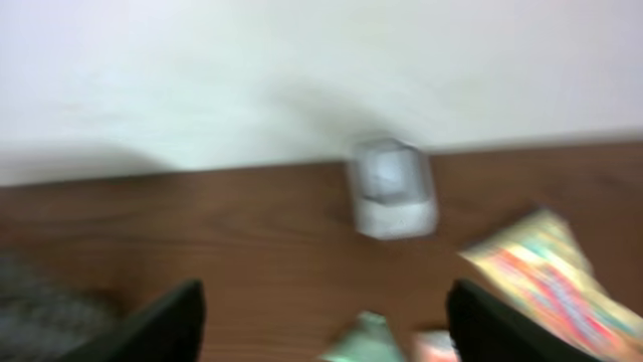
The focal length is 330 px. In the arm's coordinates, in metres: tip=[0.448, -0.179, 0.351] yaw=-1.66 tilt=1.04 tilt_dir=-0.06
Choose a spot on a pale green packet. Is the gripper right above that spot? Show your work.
Pale green packet: at (367, 345)
Where the gripper would land: below the image
Gap right in the image ≈ 0.038 m
Gap up in the image ≈ 0.026 m
Image right, in the arm's axes = (cos(yaw), sin(yaw)) = (cos(-1.66), sin(-1.66)) = (-0.089, -0.996)
Image up, in the arm's axes = (-sin(yaw), cos(yaw)) = (0.996, -0.089)
Move = gap right × image right + gap up × image up = 0.038 × (-0.089, -0.996) + 0.026 × (0.996, -0.089) = (0.023, -0.040) m
Target = tip + move = (0.448, -0.179) + (0.023, -0.040) = (0.471, -0.219) m
Length of the move = √(0.023² + (-0.040)²) = 0.046 m
Lined up (within 0.02 m)? 0.046 ≥ 0.02, so no
